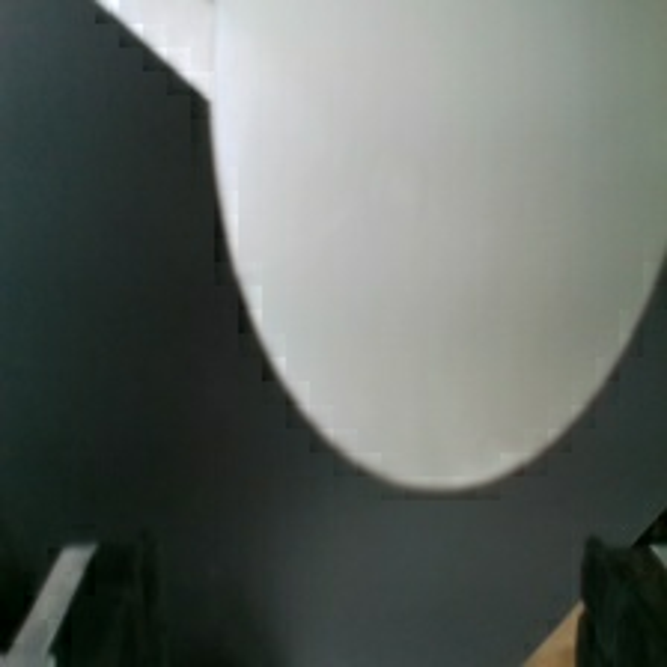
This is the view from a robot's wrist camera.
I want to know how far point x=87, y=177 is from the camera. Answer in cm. Depth: 23 centimeters.
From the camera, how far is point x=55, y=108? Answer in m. About 0.22 meters.
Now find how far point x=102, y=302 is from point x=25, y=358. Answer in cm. It's about 6 centimeters.
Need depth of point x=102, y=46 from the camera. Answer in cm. Somewhere near 21 centimeters.
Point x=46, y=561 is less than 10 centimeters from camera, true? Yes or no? no
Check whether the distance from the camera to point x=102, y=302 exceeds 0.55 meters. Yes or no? no
